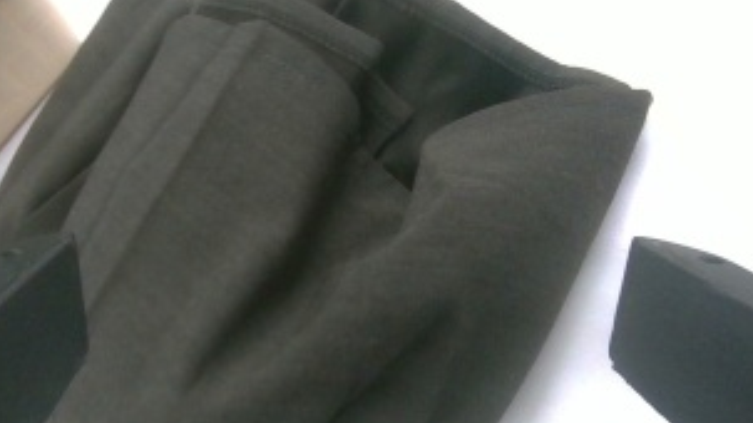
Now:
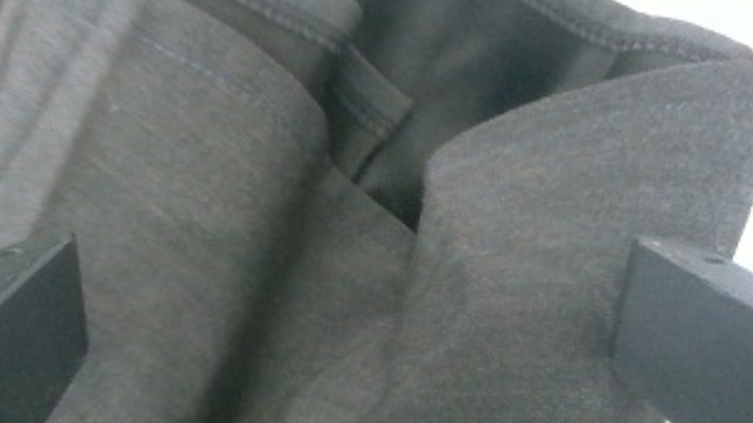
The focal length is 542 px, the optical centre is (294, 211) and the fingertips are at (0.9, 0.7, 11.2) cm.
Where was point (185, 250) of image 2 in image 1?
[278, 165]
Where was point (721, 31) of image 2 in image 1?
[611, 75]
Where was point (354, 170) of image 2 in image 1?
[375, 150]
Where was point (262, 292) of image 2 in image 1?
[319, 203]
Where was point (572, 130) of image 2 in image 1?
[510, 120]
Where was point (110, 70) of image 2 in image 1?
[239, 67]
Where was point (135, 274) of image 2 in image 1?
[248, 176]
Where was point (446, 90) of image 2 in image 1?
[434, 106]
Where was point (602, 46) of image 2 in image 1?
[537, 84]
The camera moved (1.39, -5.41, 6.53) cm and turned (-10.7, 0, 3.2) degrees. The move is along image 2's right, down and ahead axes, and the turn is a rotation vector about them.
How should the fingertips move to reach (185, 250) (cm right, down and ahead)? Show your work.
Same point in image 1: (278, 165)
Lens distortion: small
With the camera's turn undone = (278, 165) rotated by (10.7, 0, -3.2) degrees = (272, 61)
Shift in y = 61 - 250 = -189 px
Pixels from centre = 61 - 211 = -150 px
Depth = (focal length * move down - pixels from centre * move ahead) / shift = (542 * (-5.41) - (-150) * 6.53) / (-189) = (-2932.22 - (-979.5)) / (-189) = -1952.72 / (-189) = 10.3 cm
Right of the camera = (x - centre x) * depth / focal length = (185 - 294) * 10.3 / 542 = -2.1 cm
Down from the camera = (y - centre y) * depth / focal length = (250 - 211) * 10.3 / 542 = 0.7 cm
Offset = (right, down, depth) - fingertips = (-2.1, 0.7, 10.3) - (0.9, 0.7, 11.2) = (-3.0, 0.0, -0.9) cm
Is that point where the fingertips would close? maybe
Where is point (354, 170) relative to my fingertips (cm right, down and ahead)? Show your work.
Same point in image 1: (375, 150)
Lens distortion: small
With the camera's turn undone = (375, 150) rotated by (10.7, 0, -3.2) degrees = (372, 39)
Shift in y = 39 - 170 = -131 px
Pixels from centre = 39 - 211 = -172 px
Depth = (focal length * move down - pixels from centre * move ahead) / shift = (542 * (-5.41) - (-172) * 6.53) / (-131) = (-2932.22 - (-1123.16)) / (-131) = -1809.06 / (-131) = 13.8 cm
Right of the camera = (x - centre x) * depth / focal length = (354 - 294) * 13.8 / 542 = 1.5 cm
Down from the camera = (y - centre y) * depth / focal length = (170 - 211) * 13.8 / 542 = -1.0 cm
Offset = (right, down, depth) - fingertips = (1.5, -1.0, 13.8) - (0.9, 0.7, 11.2) = (0.6, -1.7, 2.6) cm
Is that point where the fingertips would close? no
